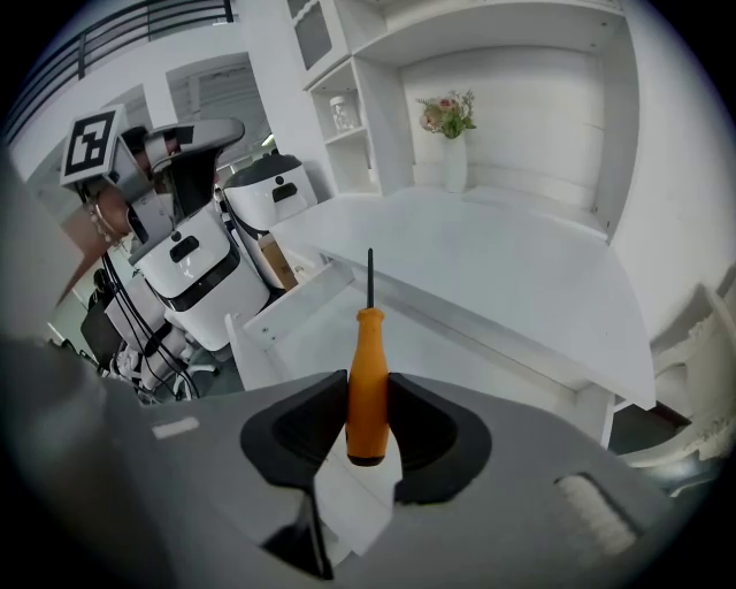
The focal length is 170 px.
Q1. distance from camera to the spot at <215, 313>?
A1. The depth is 31.3 in.

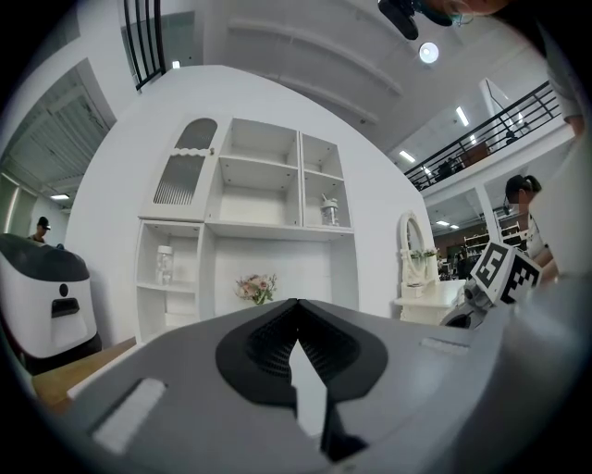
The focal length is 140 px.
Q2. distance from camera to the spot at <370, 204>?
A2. The depth is 44.5 in.

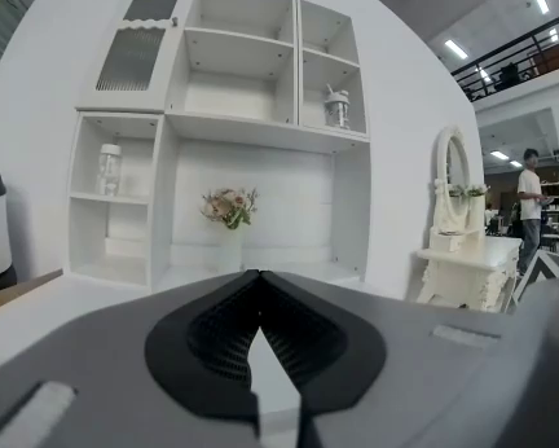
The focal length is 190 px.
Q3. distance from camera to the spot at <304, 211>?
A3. The depth is 32.6 in.

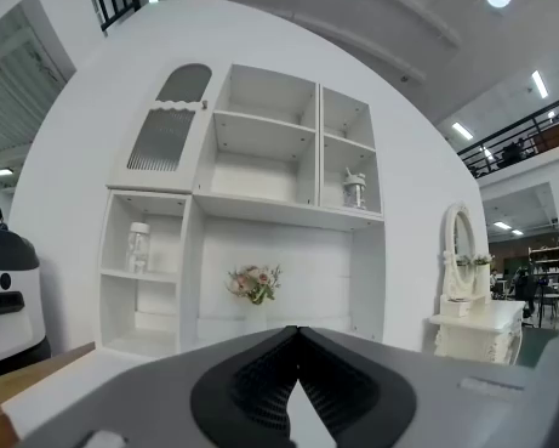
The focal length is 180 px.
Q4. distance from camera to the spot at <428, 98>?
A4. The depth is 134.9 in.

